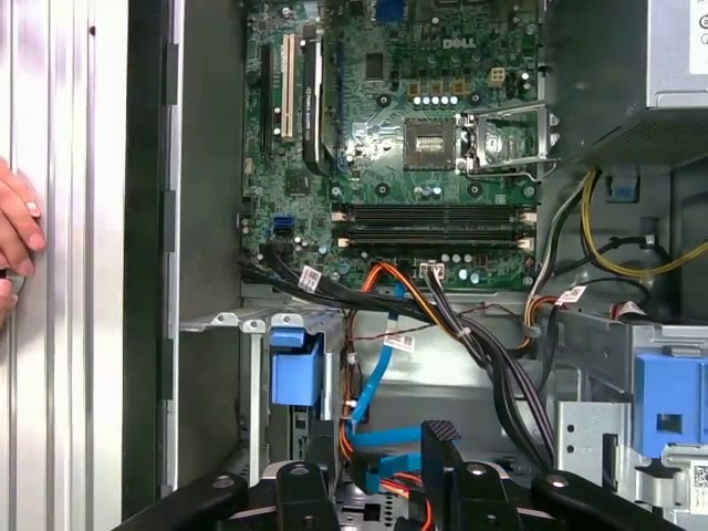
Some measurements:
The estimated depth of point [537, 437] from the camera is 28 centimetres.
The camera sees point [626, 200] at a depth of 36 centimetres.
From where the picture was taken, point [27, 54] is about 42 centimetres away.
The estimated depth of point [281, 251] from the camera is 35 centimetres.
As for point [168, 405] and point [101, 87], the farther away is point [101, 87].
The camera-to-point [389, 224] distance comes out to 36 centimetres.
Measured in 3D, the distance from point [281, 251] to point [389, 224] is 9 centimetres.
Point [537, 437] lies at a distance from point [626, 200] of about 21 centimetres.
